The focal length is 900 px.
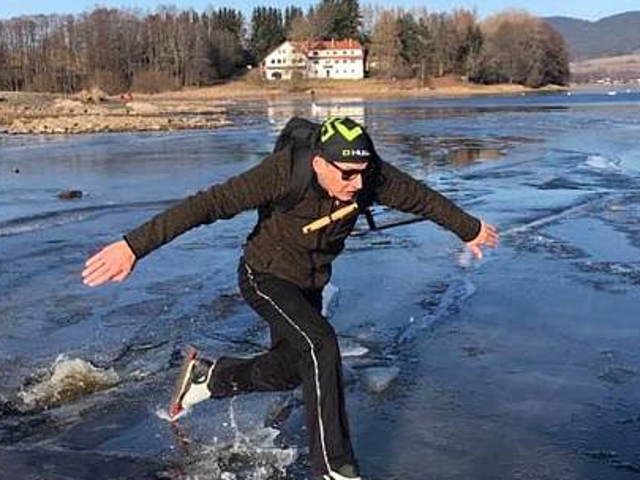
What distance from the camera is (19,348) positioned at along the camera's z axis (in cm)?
749

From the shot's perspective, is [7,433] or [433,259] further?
[433,259]

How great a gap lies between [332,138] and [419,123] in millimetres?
42909

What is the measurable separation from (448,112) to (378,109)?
10232 millimetres

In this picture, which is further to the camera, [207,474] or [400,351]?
[400,351]

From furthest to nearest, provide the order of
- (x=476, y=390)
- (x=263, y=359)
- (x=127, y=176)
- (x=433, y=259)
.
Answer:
1. (x=127, y=176)
2. (x=433, y=259)
3. (x=476, y=390)
4. (x=263, y=359)

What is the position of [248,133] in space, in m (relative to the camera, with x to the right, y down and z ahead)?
(-3.07, -4.66, 39.85)

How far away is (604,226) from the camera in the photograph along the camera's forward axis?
1277 cm

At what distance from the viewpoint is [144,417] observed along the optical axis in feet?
19.2

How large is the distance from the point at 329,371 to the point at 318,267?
0.61 meters

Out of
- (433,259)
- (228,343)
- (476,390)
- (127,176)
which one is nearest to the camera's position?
(476,390)

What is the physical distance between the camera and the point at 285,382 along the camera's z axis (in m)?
4.97

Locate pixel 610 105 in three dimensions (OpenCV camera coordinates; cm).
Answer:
(2380, -1107, 7249)

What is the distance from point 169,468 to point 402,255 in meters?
6.82

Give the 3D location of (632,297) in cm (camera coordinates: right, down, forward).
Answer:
(301, 55, 850)

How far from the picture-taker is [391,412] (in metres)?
5.76

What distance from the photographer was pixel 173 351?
7320 millimetres

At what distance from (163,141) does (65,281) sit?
26218 millimetres

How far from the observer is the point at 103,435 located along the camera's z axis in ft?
18.3

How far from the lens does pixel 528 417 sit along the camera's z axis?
5564 millimetres

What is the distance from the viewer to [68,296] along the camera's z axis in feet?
30.8

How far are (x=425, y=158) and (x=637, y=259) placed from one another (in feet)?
48.5

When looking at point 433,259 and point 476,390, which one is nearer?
point 476,390
